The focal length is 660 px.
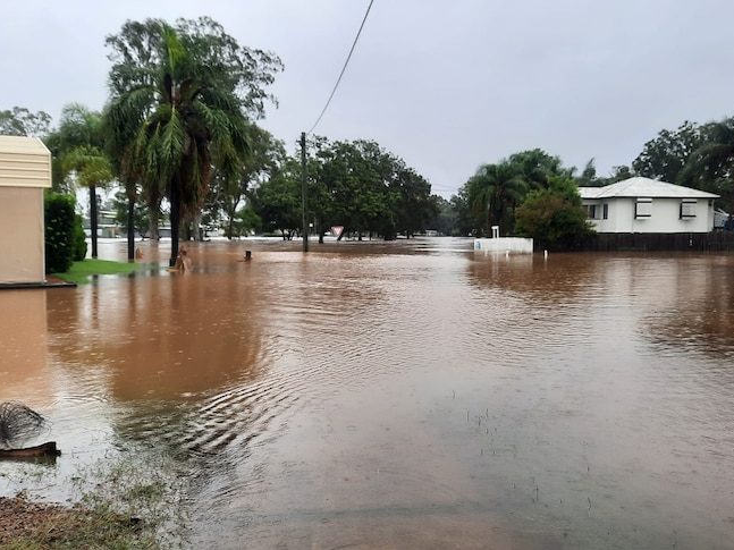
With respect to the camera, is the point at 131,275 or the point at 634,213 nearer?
the point at 131,275

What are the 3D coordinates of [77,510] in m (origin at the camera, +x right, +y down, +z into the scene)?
(-1.65, 1.35, 3.79)

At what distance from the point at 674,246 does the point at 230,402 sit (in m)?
47.2

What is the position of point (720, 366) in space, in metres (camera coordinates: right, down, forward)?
(4.32, 1.12, 7.97)

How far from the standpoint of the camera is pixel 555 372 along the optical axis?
770 cm

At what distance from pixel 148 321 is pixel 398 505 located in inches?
335

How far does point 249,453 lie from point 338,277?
17.1m

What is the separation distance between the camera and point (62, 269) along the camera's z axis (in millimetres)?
19824

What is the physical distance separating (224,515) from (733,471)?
11.6 feet

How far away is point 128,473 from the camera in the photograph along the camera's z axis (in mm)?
4543

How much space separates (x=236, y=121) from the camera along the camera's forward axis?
936 inches

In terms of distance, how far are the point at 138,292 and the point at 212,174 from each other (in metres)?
14.0

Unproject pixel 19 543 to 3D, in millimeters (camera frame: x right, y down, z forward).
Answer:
(-1686, 1306, 3229)

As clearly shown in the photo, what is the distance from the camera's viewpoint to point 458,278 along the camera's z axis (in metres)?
21.7

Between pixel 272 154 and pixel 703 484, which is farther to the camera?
pixel 272 154

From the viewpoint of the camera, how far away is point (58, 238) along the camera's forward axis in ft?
63.7

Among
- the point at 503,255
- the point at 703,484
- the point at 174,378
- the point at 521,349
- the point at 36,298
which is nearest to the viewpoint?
the point at 703,484

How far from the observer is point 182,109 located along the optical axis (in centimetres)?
2375

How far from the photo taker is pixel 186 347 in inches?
362

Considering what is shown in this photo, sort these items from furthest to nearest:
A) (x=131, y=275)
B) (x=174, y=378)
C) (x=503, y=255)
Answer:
(x=503, y=255), (x=131, y=275), (x=174, y=378)

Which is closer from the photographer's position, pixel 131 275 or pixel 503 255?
pixel 131 275

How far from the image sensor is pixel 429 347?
9.36 metres

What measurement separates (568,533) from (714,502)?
3.67 ft
